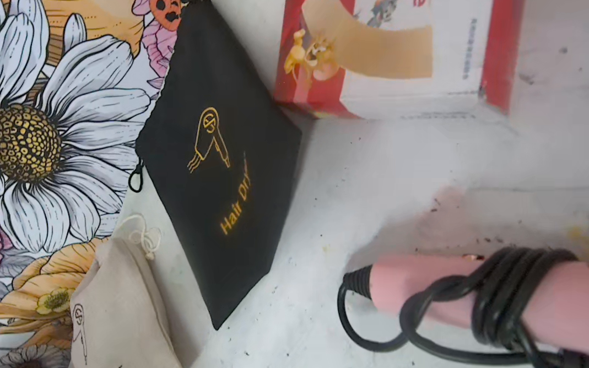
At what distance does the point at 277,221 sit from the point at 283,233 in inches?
1.04

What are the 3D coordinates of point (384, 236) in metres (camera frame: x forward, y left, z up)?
(0.249, -0.058, -0.033)

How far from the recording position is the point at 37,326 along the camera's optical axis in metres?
0.58

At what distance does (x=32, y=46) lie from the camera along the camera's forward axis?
1.240ft

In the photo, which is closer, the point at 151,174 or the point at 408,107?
the point at 408,107

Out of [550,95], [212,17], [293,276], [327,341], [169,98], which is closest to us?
[550,95]

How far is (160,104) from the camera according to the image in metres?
0.43

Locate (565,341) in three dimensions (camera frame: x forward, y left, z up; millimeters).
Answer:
(153, -104, -57)

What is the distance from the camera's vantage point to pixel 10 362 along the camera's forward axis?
1.921 feet

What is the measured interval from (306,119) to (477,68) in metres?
0.14

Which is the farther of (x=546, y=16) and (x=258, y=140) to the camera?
(x=258, y=140)

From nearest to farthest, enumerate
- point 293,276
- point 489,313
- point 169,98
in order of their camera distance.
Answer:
1. point 489,313
2. point 293,276
3. point 169,98

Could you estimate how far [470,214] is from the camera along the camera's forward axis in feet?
0.71

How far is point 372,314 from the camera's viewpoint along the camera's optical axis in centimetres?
25.2

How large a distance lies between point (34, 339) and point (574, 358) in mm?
730

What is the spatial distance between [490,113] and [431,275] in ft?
0.27

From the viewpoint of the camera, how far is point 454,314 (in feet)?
0.59

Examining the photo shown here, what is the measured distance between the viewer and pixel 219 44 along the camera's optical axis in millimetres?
327

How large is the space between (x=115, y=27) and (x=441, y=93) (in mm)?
388

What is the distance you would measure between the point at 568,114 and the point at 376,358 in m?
0.17

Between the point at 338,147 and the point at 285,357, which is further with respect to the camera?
the point at 285,357

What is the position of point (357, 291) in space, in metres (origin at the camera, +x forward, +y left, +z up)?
(0.236, -0.039, -0.063)

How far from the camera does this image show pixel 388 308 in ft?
0.70
